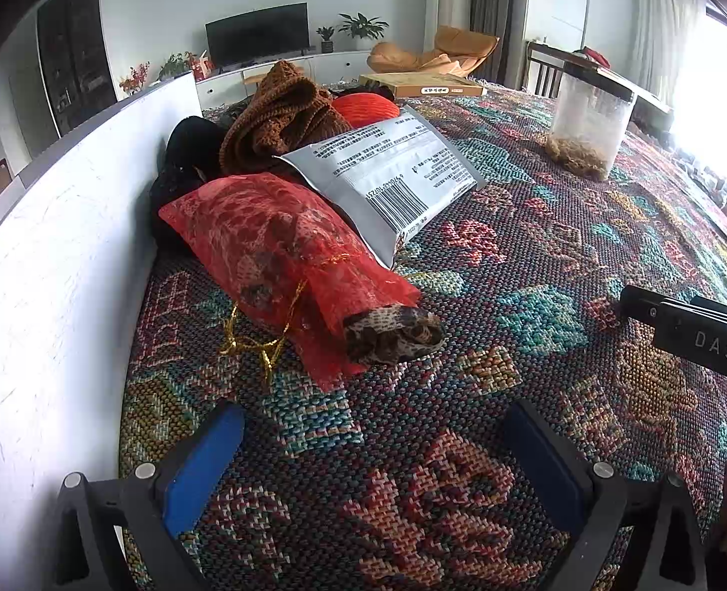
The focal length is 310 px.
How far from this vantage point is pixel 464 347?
0.127m

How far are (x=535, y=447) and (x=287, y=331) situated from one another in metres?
0.090

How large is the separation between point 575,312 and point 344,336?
0.129m

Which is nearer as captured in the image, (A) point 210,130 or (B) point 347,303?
(B) point 347,303

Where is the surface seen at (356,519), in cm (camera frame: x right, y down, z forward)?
(-0.3, 7.4, 8.3)

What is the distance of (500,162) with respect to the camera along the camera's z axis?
0.809 ft

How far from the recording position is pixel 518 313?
0.139 metres

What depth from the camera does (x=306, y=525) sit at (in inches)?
3.21

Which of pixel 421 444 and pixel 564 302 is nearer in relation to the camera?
pixel 421 444

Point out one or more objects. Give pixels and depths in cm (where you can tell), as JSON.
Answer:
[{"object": "red mesh pouch", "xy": [278, 252]}, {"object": "white board", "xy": [64, 272]}, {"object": "leopard-print cloth", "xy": [393, 334], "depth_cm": 8.8}, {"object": "brown knit cloth", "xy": [278, 112], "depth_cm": 17.0}, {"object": "flat cardboard box", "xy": [423, 86], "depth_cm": 39.5}, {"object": "silver packet", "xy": [388, 172], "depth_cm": 16.3}]

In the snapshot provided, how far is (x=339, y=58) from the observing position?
6.782 feet

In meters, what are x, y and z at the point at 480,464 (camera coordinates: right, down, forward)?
(0.042, 0.061, 0.094)

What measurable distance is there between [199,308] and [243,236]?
0.225ft

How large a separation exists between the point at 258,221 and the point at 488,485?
12.4 centimetres

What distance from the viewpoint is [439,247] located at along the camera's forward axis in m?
0.170

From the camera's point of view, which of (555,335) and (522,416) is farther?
(555,335)

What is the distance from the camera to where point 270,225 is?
3.94 inches

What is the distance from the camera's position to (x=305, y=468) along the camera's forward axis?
95 millimetres
